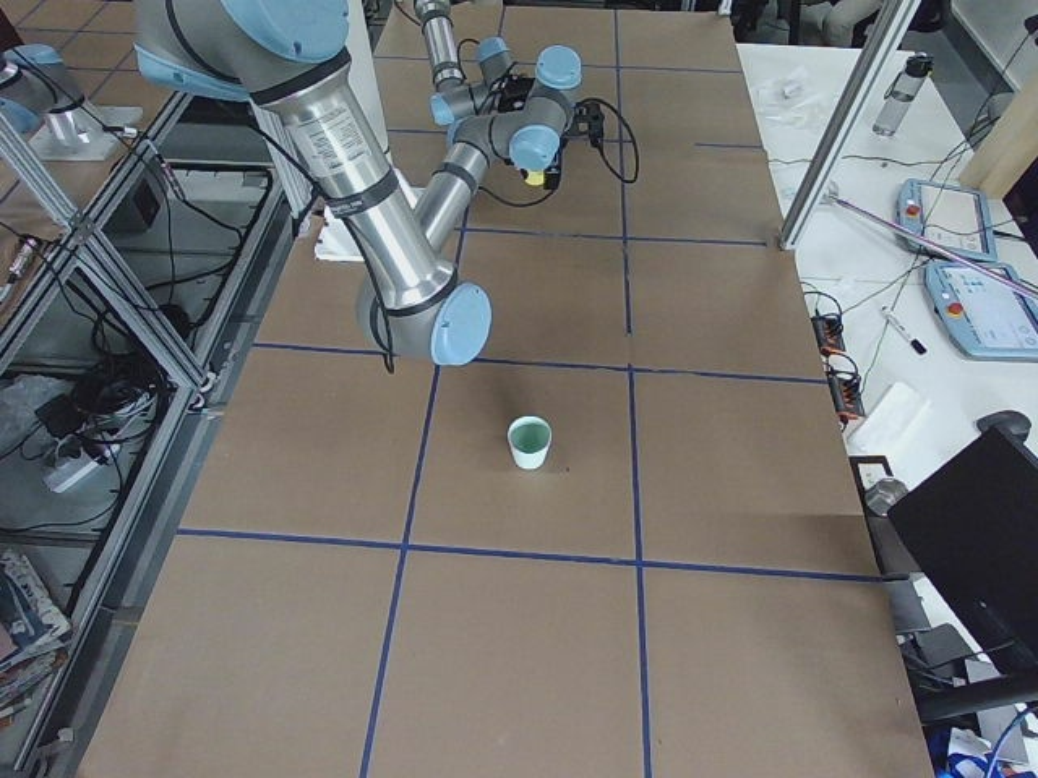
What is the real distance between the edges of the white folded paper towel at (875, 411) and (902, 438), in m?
0.076
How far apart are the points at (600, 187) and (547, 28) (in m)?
0.871
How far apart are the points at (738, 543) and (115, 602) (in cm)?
178.7
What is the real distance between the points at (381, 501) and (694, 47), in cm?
182.4
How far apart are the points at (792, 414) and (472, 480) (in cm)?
63.7
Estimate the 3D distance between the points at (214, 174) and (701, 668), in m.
2.884
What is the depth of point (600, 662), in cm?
91.7
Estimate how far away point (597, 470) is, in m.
1.104
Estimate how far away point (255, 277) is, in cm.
252.1
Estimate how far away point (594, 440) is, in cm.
114.2
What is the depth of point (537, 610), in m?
0.961
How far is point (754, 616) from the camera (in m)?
0.955
